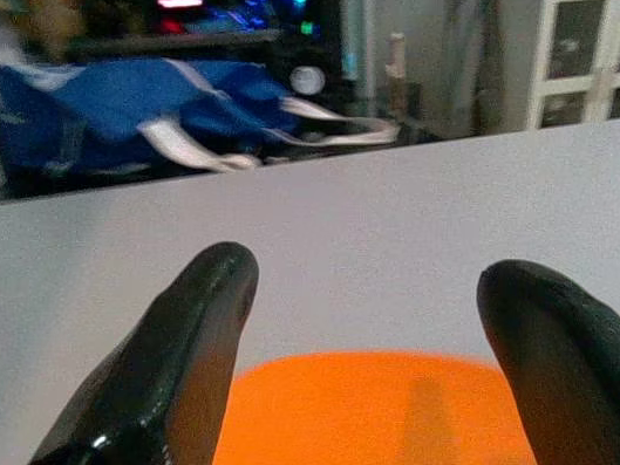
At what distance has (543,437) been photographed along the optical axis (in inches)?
3.10

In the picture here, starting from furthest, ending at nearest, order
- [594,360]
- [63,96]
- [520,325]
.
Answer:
[63,96] → [520,325] → [594,360]

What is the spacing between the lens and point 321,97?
2.839 feet

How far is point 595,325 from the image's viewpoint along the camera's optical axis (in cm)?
6.7

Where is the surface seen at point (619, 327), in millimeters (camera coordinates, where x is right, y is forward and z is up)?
(46, 67, -14)

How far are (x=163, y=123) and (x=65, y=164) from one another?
14.0cm

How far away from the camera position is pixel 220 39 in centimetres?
85.0

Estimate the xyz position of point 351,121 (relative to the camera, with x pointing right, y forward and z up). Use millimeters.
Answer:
(67, 745, 175)

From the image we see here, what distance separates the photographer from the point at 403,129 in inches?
29.65

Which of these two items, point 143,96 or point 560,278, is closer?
point 560,278

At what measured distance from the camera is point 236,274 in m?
0.09

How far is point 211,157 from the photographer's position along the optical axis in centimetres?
63.5

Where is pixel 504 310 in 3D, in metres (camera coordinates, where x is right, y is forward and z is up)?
(0.038, 0.090, -0.015)

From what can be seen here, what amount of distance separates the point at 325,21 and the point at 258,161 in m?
0.51

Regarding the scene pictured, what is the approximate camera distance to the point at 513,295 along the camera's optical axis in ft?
0.28

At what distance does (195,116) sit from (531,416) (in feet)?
2.14

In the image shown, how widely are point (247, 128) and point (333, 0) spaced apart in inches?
17.50

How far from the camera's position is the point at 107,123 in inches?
23.91

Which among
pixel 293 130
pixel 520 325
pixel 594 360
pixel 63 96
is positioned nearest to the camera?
pixel 594 360

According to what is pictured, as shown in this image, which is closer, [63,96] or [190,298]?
[190,298]

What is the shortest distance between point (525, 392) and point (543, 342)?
0.01 metres

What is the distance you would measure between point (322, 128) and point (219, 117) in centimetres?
16.0

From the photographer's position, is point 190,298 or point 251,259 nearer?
point 190,298
